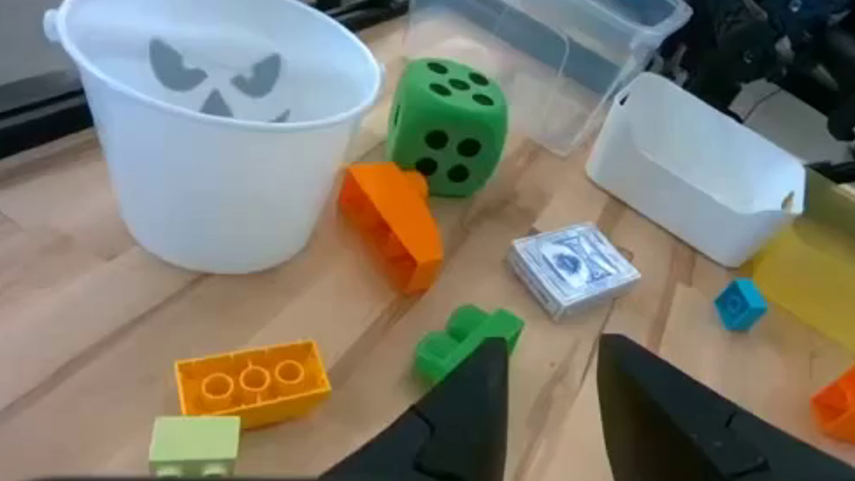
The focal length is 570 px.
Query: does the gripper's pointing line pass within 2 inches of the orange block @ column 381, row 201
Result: no
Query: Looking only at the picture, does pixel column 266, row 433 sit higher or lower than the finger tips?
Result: lower
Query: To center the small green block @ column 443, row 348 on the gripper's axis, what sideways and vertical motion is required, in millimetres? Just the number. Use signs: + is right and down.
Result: (-45, 101)
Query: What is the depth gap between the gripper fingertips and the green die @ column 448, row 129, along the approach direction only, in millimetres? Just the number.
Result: 320
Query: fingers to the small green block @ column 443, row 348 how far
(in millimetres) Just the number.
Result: 216
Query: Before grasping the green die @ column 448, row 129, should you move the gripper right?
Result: no
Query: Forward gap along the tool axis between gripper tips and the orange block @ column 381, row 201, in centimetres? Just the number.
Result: 26.9
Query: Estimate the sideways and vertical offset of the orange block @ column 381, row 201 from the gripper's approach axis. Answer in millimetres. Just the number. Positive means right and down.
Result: (-93, 38)
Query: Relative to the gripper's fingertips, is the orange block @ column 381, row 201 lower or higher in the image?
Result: higher
